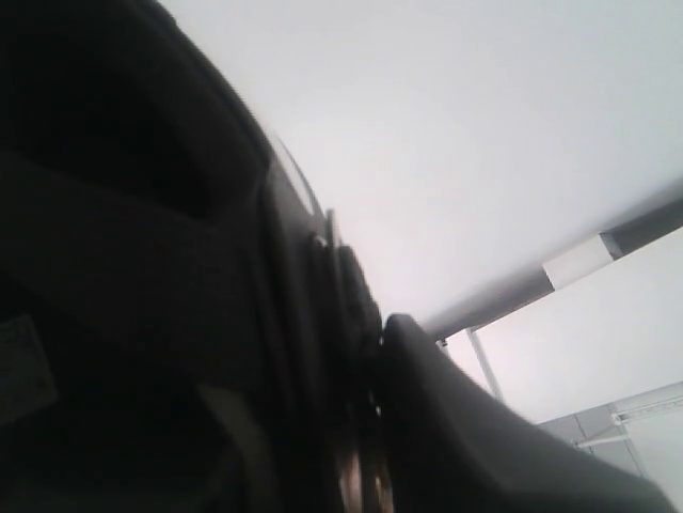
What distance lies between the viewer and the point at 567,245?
1.993 m

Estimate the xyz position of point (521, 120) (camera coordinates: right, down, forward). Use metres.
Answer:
(0.414, -0.258, 1.208)

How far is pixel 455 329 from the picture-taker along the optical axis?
97.91 inches

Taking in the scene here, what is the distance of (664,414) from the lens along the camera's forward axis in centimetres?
193.8

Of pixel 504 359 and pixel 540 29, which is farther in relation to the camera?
pixel 504 359

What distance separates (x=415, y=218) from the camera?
1.460 metres

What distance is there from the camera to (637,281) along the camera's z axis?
1.821 meters

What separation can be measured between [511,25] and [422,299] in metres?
1.236

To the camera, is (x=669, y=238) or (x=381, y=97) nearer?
(x=381, y=97)

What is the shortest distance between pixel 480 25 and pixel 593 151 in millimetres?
688

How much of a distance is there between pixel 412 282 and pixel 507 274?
1.479 ft

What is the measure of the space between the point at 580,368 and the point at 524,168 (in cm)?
100.1

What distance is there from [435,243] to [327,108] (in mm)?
768

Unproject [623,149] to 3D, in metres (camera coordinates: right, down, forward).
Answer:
(0.783, -0.231, 1.463)

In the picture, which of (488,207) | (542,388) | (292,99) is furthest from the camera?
(542,388)

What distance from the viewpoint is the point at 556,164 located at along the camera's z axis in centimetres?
143.1

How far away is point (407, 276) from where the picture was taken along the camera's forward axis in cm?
177.0

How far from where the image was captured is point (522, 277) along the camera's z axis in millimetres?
2138

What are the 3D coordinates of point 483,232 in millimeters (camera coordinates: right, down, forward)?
(455, -2, 1664)

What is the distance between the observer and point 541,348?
2.118 meters

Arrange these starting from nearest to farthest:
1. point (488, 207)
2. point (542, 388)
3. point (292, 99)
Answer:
point (292, 99) < point (488, 207) < point (542, 388)

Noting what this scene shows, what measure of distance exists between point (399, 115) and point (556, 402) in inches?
60.76
